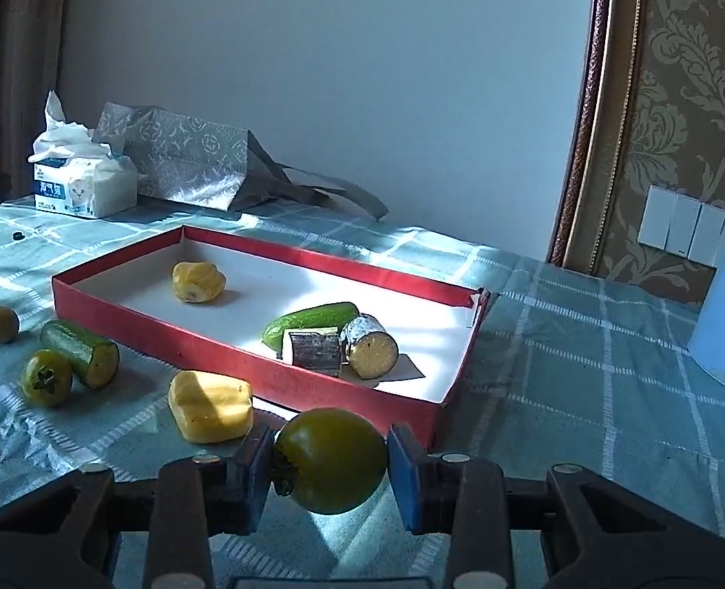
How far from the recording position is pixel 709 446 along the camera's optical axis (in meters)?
0.319

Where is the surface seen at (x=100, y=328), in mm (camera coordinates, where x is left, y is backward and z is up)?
(194, -346, -25)

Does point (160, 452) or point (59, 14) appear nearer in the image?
point (160, 452)

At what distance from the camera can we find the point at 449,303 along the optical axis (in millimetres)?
451

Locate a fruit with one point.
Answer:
(332,459)

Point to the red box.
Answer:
(225, 345)

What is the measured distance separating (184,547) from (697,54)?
0.824 m

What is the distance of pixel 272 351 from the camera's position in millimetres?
366

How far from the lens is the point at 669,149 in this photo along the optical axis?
0.636m

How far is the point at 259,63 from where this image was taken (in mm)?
921

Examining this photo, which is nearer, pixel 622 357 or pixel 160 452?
pixel 160 452

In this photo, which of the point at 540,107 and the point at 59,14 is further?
the point at 59,14

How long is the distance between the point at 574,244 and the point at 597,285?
10.2 cm

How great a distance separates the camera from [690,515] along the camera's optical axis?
0.249 metres

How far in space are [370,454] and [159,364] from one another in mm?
242

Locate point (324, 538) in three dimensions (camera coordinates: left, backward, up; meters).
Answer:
(0.016, -0.219, -0.112)

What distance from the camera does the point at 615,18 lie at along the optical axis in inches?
23.60

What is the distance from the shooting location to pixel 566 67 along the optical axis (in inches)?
28.36

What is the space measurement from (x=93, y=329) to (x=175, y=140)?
415mm
